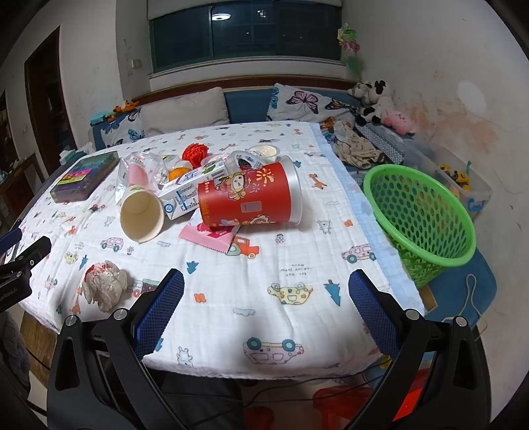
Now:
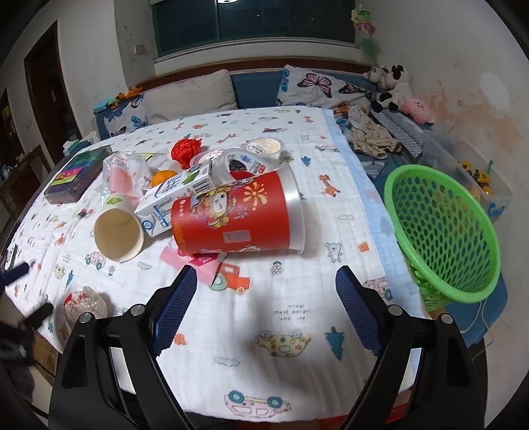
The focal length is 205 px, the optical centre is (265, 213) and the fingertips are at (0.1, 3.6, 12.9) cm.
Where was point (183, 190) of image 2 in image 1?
[203, 178]
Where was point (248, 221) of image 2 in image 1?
[260, 194]
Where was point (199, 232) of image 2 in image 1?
[222, 204]
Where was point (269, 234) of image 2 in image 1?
[275, 205]
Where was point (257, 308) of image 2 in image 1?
[267, 268]
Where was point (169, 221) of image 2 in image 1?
[190, 204]
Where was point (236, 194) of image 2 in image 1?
[250, 176]
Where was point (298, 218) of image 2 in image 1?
[297, 192]
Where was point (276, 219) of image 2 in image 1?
[281, 193]
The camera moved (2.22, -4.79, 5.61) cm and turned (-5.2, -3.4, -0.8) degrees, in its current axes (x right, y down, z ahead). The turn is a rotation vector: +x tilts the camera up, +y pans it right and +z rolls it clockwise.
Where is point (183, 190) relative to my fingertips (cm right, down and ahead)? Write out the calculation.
Same point in image 1: (203, 178)
Lens distortion: small
Corrected for the turn = (203, 178) rotated by (5.2, 3.4, 0.8) degrees = (216, 158)
Disparity in x = 216 - 183 = 33 px
Pixels from centre = 216 - 265 = -49 px
Depth = (focal length * move right - pixels from centre * move ahead) / disparity = (205 * 2.22 - (-49) * 5.61) / 33 = (455.1 - (-274.89)) / 33 = 729.99 / 33 = 22.1 cm
Right of the camera ~ -9.4 cm
Down from the camera ~ -2.6 cm
Offset = (right, down, depth) - fingertips = (-9.4, -2.6, 22.1) - (0.1, 3.6, 12.9) = (-9.5, -6.2, 9.2) cm
Would closing now pinch that exact spot? no
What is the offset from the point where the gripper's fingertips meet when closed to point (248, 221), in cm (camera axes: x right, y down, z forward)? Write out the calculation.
Same point in image 1: (260, 194)
Lens distortion: small
Corrected for the turn = (260, 194) rotated by (5.2, 3.4, 0.8) degrees = (273, 175)
Disparity in y = 175 - 221 = -46 px
Pixels from centre = 175 - 213 = -38 px
Depth = (focal length * move down - pixels from centre * move ahead) / disparity = (205 * (-4.79) - (-38) * 5.61) / (-46) = (-981.95 - (-213.18)) / (-46) = -768.77 / (-46) = 16.7 cm
Right of the camera = (x - centre x) * depth / focal length = (248 - 265) * 16.7 / 205 = -1.4 cm
Down from the camera = (y - centre y) * depth / focal length = (221 - 213) * 16.7 / 205 = 0.7 cm
Offset = (right, down, depth) - fingertips = (-1.4, 0.7, 16.7) - (0.1, 3.6, 12.9) = (-1.5, -2.9, 3.8) cm
Would closing now pinch that exact spot? no
